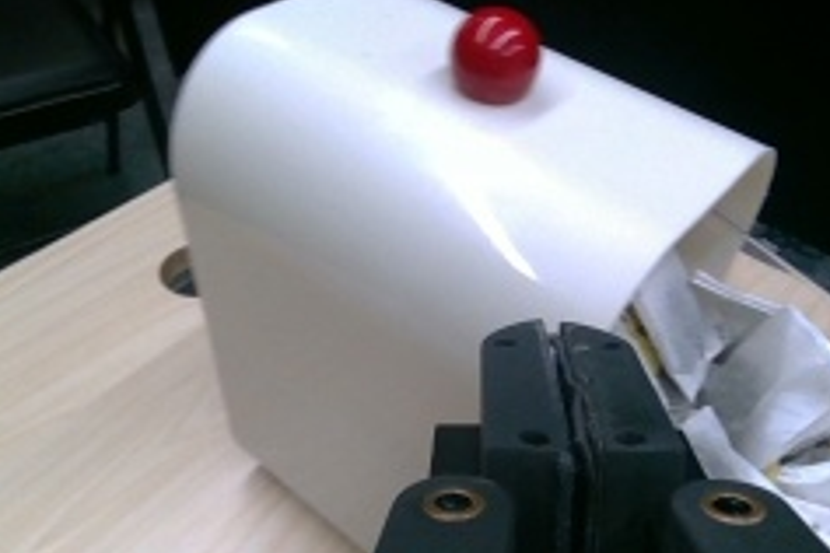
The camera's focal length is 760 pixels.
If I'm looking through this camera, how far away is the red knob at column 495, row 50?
20.4 centimeters
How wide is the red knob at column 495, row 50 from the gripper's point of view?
2.3 centimeters
